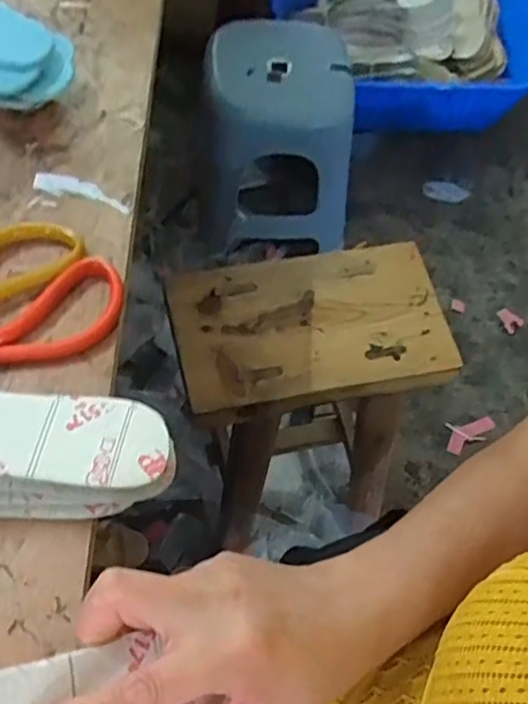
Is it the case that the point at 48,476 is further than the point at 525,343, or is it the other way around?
the point at 525,343

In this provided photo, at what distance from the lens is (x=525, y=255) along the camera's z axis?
1472 millimetres

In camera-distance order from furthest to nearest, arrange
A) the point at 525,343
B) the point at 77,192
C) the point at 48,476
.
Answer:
the point at 525,343 → the point at 77,192 → the point at 48,476

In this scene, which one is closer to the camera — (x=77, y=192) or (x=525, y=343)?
(x=77, y=192)

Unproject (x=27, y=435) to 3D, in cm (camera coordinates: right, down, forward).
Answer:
(-13.1, 5.1, 35.1)

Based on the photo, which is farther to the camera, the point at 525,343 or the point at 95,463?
the point at 525,343

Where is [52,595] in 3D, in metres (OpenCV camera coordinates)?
(-0.118, 0.136, 0.326)

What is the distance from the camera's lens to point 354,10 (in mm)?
1672

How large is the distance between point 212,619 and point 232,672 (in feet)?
0.073

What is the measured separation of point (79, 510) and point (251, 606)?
0.506 ft

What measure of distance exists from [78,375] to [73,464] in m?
0.089

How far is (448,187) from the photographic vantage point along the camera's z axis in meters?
1.580

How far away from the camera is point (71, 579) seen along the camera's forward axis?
33.1cm

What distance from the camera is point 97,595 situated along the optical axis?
0.229 meters

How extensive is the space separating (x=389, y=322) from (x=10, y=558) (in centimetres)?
56.2

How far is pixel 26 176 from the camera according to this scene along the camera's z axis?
1.700 ft

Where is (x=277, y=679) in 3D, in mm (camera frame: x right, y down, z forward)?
(5, 133, 230)

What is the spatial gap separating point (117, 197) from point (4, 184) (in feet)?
0.267

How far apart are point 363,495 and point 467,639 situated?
0.766 metres

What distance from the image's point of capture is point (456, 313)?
1.389m

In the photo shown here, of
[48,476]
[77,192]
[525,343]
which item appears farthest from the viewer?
[525,343]

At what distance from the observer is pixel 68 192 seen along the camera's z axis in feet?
1.671

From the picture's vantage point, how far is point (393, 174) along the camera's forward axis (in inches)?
60.27
